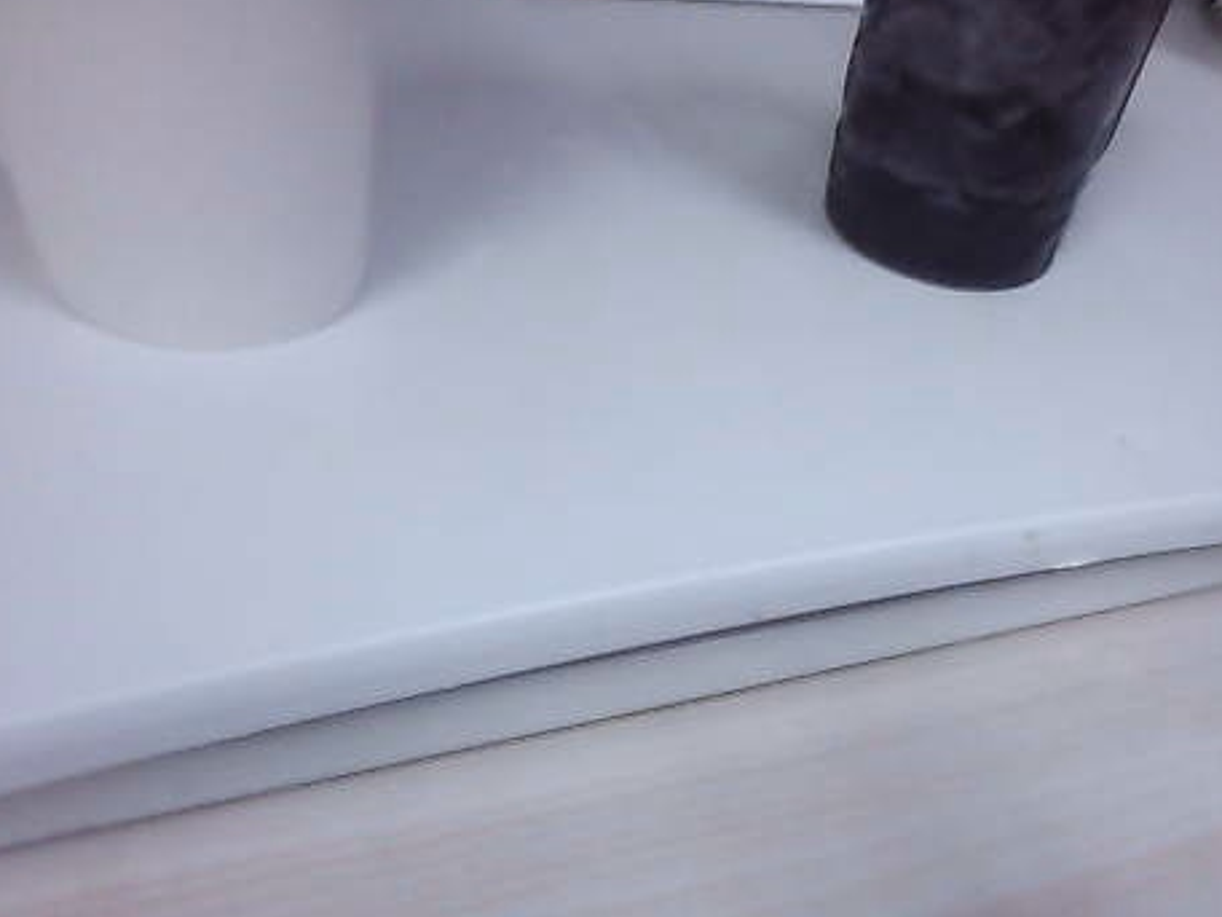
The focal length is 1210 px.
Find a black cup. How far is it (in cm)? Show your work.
Position in the image: (987, 84)
Endpoints: (847, 82), (1105, 142)
Size in pixels = √((1105 - 847)² + (142 - 82)²) = 265 px
Real size ≈ 7.2 cm
Distance = focal length × real size / size in pixels = 1210 × 7.2 / 265 = 32.9 cm
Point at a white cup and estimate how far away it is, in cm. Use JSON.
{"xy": [178, 124], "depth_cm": 22.8}
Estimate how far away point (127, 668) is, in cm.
20.3
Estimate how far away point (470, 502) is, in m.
0.248
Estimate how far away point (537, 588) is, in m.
0.233
